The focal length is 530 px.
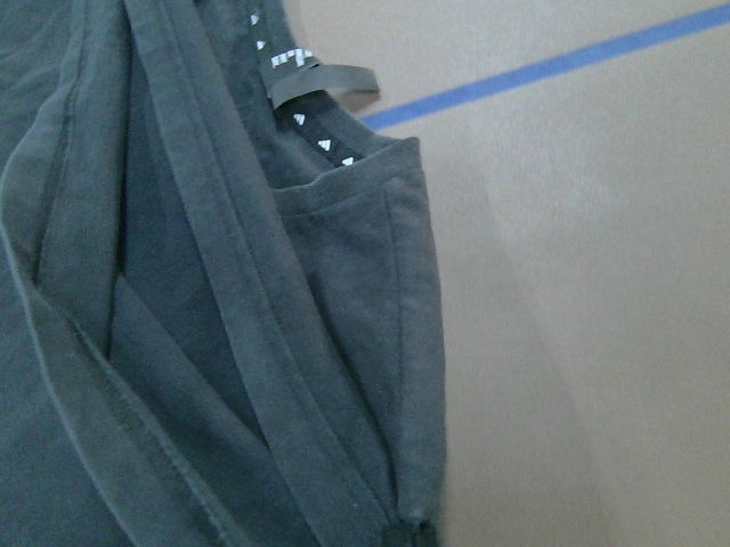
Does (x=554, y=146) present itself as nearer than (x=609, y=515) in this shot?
No

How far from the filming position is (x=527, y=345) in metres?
0.201

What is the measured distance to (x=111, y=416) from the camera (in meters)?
0.192

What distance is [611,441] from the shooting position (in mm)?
184

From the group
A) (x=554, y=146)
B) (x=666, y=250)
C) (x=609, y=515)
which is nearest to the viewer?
(x=609, y=515)

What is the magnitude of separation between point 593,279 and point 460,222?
5.7 centimetres

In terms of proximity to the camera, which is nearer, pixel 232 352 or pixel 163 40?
pixel 232 352

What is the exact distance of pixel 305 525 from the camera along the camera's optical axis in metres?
0.174

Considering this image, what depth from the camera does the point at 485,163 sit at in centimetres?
23.1

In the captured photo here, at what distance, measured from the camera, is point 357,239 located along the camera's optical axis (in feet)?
0.673

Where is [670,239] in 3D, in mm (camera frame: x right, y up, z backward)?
(117, 12, -202)

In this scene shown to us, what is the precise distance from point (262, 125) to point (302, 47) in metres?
0.060

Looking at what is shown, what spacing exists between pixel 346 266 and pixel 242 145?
68 mm

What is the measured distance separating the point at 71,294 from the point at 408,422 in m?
0.145

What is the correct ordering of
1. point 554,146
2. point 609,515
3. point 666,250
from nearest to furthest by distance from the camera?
point 609,515 < point 666,250 < point 554,146

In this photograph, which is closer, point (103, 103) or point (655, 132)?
point (655, 132)

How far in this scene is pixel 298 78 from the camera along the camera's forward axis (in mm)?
246

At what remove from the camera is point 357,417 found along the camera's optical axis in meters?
0.179

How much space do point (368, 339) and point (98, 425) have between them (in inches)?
4.02

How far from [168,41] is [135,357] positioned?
14.0cm

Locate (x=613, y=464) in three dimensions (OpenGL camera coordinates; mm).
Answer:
(85, -66, -181)

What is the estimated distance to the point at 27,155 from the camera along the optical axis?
22.8 centimetres

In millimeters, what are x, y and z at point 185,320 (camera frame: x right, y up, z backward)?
(-72, -20, -210)
